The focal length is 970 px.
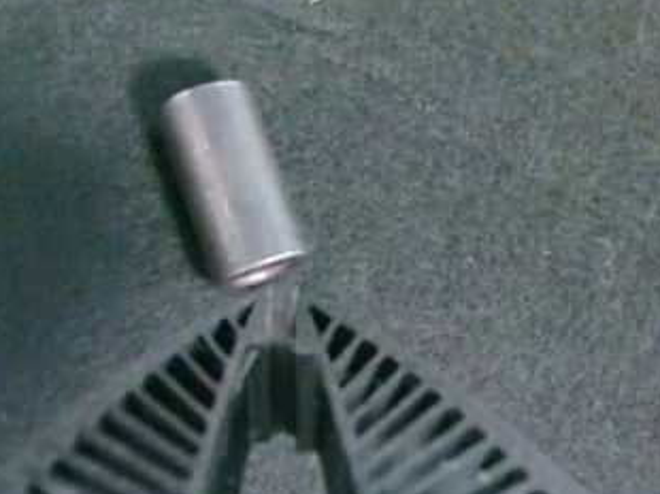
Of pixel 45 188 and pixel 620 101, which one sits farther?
pixel 620 101

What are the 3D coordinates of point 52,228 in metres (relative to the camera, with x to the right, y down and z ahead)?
(-0.045, -0.003, 0.160)

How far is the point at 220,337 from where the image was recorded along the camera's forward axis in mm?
121

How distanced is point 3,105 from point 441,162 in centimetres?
8.0

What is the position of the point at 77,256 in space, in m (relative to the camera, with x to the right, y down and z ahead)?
(-0.041, 0.001, 0.160)

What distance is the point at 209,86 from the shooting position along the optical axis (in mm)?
160

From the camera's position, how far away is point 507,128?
0.19 metres

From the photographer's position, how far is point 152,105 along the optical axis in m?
0.17

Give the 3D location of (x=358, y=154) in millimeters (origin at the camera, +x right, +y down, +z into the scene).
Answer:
(5, -17, 181)

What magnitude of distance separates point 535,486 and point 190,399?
3.8 centimetres

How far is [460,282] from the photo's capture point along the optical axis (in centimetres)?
18.0

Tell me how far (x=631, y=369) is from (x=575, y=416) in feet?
0.05

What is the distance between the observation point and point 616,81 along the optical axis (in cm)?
20.4

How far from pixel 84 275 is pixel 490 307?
73 millimetres

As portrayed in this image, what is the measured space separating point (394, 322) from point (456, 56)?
0.188ft

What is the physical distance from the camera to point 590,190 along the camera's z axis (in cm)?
19.5

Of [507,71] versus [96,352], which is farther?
[507,71]

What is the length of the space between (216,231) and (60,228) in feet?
0.08

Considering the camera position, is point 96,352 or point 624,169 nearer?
point 96,352

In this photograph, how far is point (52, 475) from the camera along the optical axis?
92mm

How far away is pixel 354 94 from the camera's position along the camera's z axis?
184 mm
